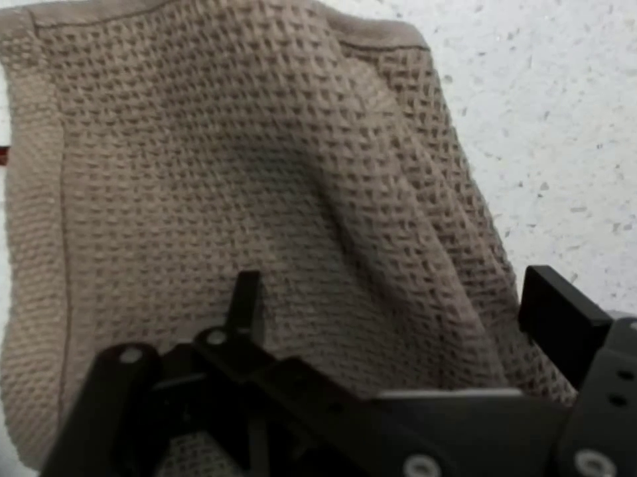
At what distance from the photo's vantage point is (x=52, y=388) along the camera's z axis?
149 millimetres

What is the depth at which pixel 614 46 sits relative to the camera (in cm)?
14.9

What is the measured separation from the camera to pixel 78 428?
84mm

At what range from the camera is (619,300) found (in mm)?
179

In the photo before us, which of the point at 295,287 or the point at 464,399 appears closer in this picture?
the point at 464,399

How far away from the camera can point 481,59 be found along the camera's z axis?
153 millimetres

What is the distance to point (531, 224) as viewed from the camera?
0.171 m

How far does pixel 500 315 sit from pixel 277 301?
7.2 centimetres

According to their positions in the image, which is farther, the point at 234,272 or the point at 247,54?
the point at 234,272

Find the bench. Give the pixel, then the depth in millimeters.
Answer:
(602, 132), 158 millimeters

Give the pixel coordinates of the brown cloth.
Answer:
(170, 199)

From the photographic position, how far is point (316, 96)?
13.0 cm

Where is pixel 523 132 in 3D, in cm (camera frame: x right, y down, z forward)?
(6.6, -3.5, 16.0)

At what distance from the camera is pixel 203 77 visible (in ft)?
0.462

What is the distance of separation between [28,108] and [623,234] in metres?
0.205

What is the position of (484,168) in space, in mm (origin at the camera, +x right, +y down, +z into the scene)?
(56, -24, 165)

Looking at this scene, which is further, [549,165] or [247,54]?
[549,165]

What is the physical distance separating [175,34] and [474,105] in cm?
9.5

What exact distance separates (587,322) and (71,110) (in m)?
0.163
